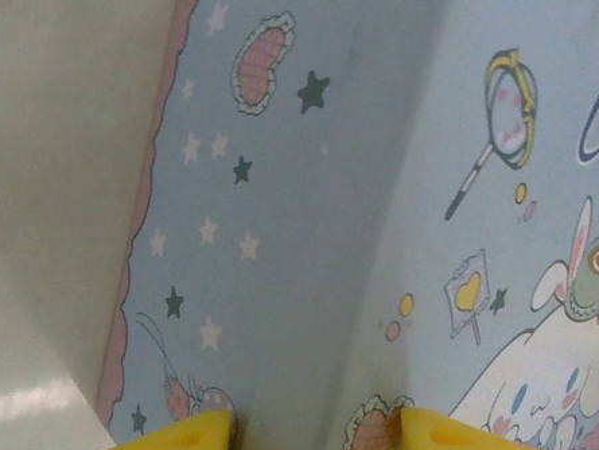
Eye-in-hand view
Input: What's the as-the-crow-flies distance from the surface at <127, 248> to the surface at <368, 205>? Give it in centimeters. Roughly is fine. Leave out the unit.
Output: 7
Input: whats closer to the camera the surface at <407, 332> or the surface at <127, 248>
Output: surface at <407, 332>
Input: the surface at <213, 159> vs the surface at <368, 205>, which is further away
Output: surface at <213, 159>
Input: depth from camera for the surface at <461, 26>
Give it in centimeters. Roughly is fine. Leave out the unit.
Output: 7
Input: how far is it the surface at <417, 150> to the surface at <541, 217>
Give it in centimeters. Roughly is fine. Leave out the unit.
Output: 4
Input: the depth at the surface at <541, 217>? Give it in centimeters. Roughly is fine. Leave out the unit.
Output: 10
